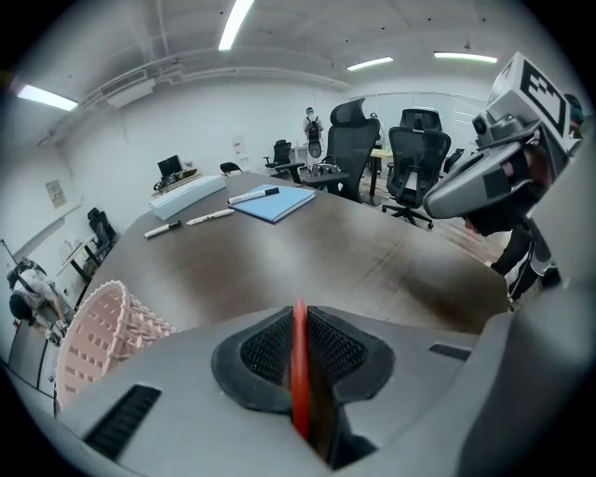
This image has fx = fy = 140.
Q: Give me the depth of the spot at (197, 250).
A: It's about 9.3 inches away.
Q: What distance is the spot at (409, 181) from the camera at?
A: 40.6 inches from the camera.
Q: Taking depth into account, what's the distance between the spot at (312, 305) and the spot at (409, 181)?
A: It's about 57.0 inches.
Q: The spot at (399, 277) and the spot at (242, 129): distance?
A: Around 158.5 inches, point to point.
